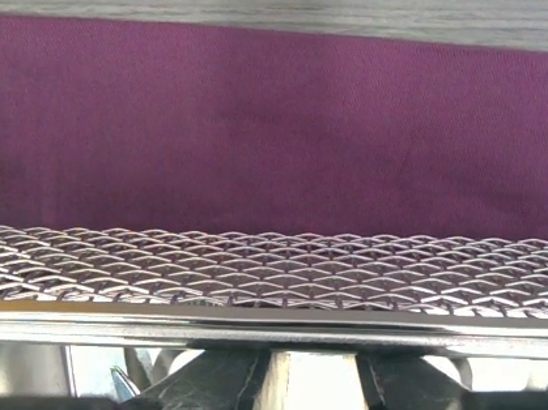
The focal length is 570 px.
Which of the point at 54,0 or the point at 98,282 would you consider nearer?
the point at 98,282

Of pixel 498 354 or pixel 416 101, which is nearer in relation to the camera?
pixel 498 354

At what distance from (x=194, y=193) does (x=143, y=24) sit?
45 mm

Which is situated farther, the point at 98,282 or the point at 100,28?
the point at 100,28

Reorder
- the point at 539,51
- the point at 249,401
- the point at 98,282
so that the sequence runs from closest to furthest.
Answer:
1. the point at 249,401
2. the point at 98,282
3. the point at 539,51

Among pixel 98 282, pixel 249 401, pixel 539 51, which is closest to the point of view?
pixel 249 401

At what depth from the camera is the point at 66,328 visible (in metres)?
0.095

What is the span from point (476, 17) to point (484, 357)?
9.1 centimetres

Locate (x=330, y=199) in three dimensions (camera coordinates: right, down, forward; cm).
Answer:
(1.6, -0.2, 15.7)

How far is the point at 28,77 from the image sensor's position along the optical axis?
15.4 cm

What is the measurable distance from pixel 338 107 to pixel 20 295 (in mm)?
88

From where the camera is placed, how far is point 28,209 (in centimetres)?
16.4

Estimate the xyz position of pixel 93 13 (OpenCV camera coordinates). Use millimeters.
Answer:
(-45, -48, 149)

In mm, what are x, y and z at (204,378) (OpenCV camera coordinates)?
(-11, 27, 88)

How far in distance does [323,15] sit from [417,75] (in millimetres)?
29

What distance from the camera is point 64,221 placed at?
0.164 metres

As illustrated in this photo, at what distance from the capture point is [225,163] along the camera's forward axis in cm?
15.7

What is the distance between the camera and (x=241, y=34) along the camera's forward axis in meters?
0.147

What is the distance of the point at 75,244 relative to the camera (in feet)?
0.460

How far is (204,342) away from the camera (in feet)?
0.314

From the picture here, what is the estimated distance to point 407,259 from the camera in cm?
13.1

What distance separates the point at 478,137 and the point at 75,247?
4.21 inches

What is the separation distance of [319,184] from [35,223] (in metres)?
0.081
